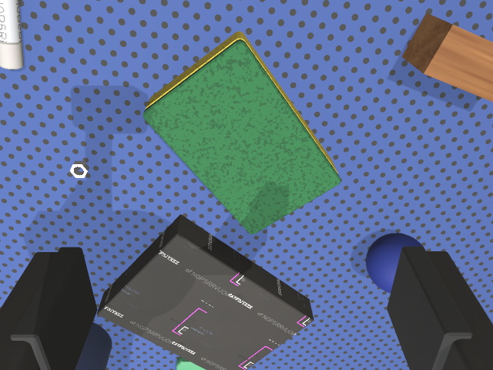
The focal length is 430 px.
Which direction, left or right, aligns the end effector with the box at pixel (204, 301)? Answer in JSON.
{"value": "left"}
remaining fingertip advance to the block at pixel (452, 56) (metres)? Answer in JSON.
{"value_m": 0.119}
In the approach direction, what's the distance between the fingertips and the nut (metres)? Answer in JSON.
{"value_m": 0.144}
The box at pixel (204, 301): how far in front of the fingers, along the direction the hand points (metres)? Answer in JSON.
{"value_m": 0.125}
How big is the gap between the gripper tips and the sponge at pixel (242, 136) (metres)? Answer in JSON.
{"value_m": 0.123}
